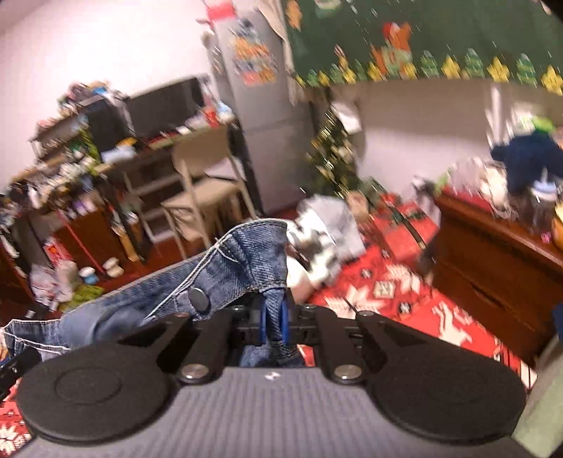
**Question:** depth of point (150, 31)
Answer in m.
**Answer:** 1.504 m.

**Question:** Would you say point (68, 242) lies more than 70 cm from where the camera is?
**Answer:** Yes.

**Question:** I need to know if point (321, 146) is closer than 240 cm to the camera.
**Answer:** Yes.

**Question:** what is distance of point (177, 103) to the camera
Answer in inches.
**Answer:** 71.7 in.

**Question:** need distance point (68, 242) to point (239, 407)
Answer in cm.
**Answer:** 221.7 cm.

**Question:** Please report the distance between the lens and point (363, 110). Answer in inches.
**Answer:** 50.1 in.

